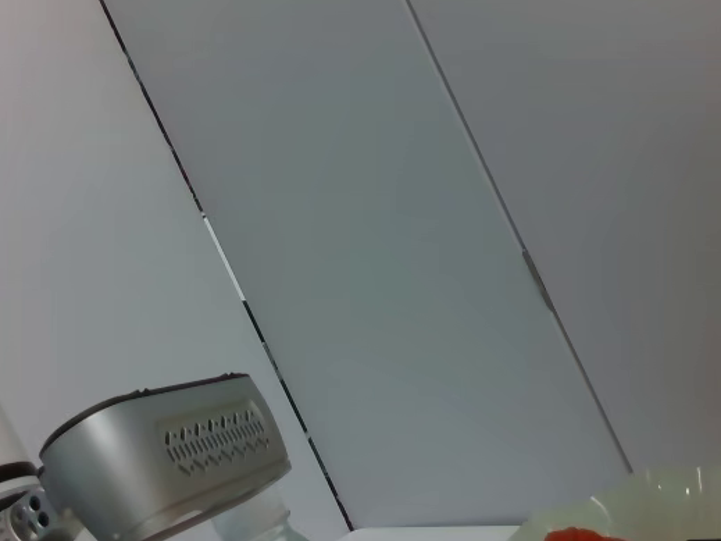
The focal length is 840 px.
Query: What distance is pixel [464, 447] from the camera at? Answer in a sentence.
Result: The depth of pixel [464, 447] is 74.1 cm.
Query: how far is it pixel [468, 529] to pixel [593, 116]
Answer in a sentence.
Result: Measured in 3D, the distance from pixel [468, 529] to pixel [593, 116] is 41.0 cm.
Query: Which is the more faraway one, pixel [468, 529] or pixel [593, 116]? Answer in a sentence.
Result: For pixel [468, 529] versus pixel [593, 116], the deeper object is pixel [468, 529].
